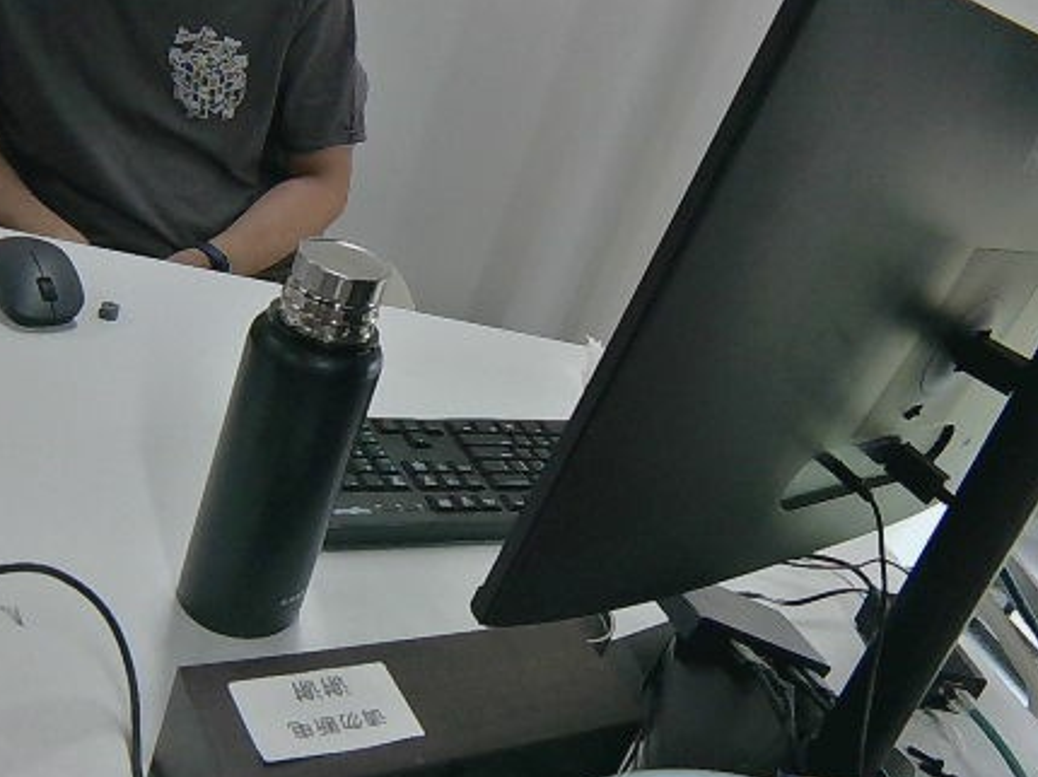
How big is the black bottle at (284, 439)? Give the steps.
Actual size: about 22.9 cm
Opposite edges: (221, 630), (350, 245)
Apparent size = sqrt((350 - 221)^2 + (630 - 245)^2) = 406 px
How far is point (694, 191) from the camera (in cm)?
40.6
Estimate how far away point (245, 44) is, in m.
1.25
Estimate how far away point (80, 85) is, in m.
1.20
